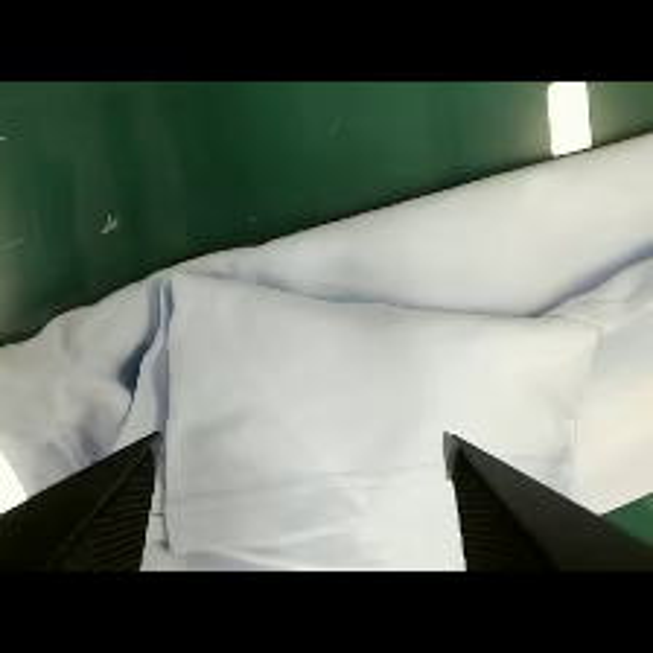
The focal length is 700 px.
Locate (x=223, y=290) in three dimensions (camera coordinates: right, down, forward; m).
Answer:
(-0.034, -0.020, 0.291)

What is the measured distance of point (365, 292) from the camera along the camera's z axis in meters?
0.312

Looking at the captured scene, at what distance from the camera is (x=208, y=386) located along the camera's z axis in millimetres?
297

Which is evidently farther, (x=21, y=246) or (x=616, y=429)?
(x=616, y=429)

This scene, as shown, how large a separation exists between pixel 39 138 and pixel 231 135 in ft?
0.239

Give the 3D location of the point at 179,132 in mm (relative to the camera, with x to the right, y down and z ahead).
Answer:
(-49, -81, 275)

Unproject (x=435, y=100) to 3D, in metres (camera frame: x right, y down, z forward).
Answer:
(0.058, -0.104, 0.307)

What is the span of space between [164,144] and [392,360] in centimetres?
13.6

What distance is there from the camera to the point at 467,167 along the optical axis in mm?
319

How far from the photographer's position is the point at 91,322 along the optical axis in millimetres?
277

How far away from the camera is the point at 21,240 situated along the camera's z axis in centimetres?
26.4

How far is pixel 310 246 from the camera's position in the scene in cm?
30.0

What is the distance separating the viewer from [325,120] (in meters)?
0.293

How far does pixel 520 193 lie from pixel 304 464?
0.161 meters

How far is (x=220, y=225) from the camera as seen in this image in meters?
0.287

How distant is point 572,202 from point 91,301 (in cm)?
22.7

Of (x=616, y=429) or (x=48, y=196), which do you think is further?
(x=616, y=429)

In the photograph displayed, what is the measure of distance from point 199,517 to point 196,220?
0.129 metres

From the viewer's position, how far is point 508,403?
1.126 ft
